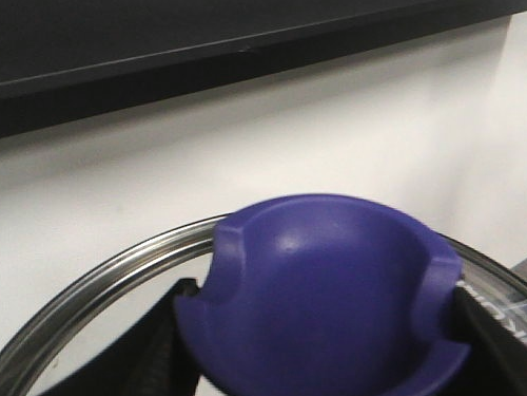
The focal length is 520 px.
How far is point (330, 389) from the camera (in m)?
0.10
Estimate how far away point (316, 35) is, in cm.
27.6
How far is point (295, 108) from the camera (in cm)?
36.3
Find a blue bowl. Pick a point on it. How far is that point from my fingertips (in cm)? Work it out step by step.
Where the fingertips would meet: at (320, 319), depth ~ 11.6 cm
Blue bowl: at (317, 319), depth ~ 11.0 cm
Forward = object depth - fingertip depth = 11.0 - 11.6 = -0.6 cm
Right of the fingertips ~ -0.1 cm
Down from the fingertips ~ -0.2 cm
Straight-line distance = sqrt(forward**2 + right**2 + down**2) = sqrt((-0.6)**2 + (-0.1)**2 + (-0.2)**2) = 0.6 cm
